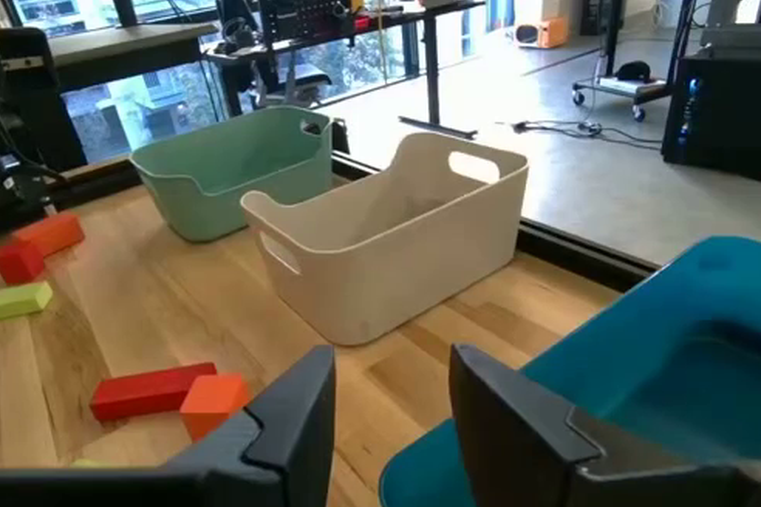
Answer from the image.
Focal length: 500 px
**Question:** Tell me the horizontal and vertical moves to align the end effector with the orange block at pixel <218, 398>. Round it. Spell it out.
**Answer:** Left: three inches, down: four inches.

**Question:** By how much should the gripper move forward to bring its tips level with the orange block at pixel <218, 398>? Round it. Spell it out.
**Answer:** Six inches.

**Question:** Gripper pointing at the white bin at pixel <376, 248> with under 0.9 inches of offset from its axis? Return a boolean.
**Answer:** False

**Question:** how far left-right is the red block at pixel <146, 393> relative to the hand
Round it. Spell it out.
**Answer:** Left: six inches.

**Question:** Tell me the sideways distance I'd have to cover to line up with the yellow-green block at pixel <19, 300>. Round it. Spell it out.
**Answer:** Left: twelve inches.

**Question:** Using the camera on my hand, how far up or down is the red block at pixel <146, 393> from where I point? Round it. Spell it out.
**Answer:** Down: five inches.

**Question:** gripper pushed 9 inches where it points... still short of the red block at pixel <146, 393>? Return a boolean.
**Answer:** False

